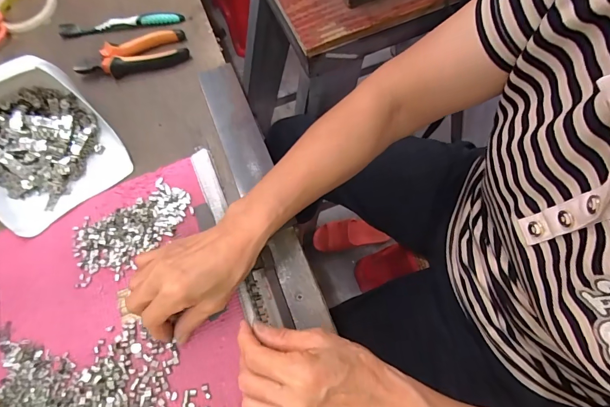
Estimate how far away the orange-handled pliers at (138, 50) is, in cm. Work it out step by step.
Edge pixels: (76, 73), (187, 48)
Actual size across the line of sight ≈ 15.9 cm
Size in the image = √((187 − 76)² + (73 − 48)²) = 114 px
Focal length ≈ 360 px
Distance = focal length × actual size / size in the image = 360 × 15.9 / 114 = 50.2 cm
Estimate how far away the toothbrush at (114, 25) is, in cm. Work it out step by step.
Edge pixels: (59, 32), (184, 16)
Actual size across the line of sight ≈ 18.7 cm
Size in the image = √((184 − 59)² + (32 − 16)²) = 126 px
Distance = focal length × actual size / size in the image = 360 × 18.7 / 126 = 53.4 cm
